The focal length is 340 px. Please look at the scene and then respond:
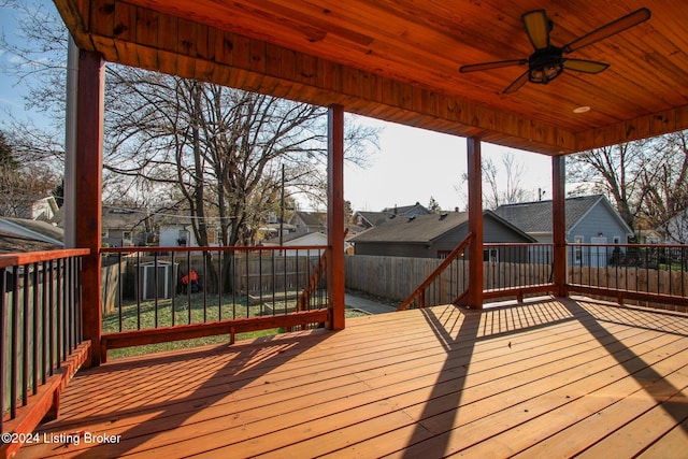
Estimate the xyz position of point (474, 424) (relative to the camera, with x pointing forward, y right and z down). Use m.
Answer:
(1.70, 0.65, 0.97)

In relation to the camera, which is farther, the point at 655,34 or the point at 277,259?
the point at 277,259

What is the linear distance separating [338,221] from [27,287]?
7.65 ft

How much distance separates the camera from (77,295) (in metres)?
2.22

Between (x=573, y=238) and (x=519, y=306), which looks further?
(x=573, y=238)

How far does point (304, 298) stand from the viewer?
458cm

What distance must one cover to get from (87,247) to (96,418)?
114cm

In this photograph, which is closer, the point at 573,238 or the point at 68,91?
the point at 68,91

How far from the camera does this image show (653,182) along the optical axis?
1258 cm

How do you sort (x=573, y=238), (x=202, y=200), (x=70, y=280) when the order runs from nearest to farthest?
1. (x=70, y=280)
2. (x=202, y=200)
3. (x=573, y=238)

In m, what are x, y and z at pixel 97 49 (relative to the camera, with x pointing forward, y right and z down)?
(2.37, -1.70, -1.24)

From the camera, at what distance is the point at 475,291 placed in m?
4.36

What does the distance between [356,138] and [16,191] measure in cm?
1004

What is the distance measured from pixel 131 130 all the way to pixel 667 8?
10683 millimetres

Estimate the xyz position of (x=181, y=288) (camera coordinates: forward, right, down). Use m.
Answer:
(10.55, -5.01, 1.82)

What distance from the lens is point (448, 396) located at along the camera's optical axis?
201cm

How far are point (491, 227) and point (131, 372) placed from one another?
12.5m

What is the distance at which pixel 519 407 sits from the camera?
73.6 inches

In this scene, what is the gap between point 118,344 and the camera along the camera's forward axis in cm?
252

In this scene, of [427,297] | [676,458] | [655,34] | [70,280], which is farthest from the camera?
[427,297]

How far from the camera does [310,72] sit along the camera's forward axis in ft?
9.59

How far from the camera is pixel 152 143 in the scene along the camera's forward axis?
9719 millimetres

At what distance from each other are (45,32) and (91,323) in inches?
330
